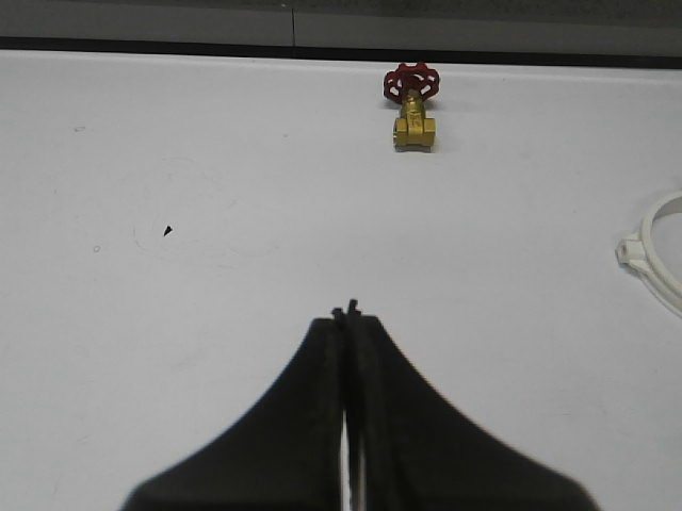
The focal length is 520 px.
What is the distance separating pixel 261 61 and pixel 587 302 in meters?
0.386

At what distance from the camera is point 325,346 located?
10.8cm

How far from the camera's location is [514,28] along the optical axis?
0.533 m

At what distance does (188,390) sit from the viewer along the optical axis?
0.328 m

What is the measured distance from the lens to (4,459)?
29.9 cm

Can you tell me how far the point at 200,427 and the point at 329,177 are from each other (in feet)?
0.732

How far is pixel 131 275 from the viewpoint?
0.380 m

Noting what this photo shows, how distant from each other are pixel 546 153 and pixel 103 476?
416 millimetres

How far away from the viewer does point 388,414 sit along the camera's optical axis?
3.12 inches

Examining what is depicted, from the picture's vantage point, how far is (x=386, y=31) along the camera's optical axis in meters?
0.539

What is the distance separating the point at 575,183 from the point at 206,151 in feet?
1.051

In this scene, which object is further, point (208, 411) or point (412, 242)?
point (412, 242)

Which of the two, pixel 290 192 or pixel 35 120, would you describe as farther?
pixel 35 120

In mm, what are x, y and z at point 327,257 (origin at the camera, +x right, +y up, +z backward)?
(-11, -19, -395)

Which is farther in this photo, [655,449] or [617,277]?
[617,277]

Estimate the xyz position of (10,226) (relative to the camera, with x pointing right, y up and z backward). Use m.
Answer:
(-0.255, 0.004, -0.405)

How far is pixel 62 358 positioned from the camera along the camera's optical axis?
0.339m
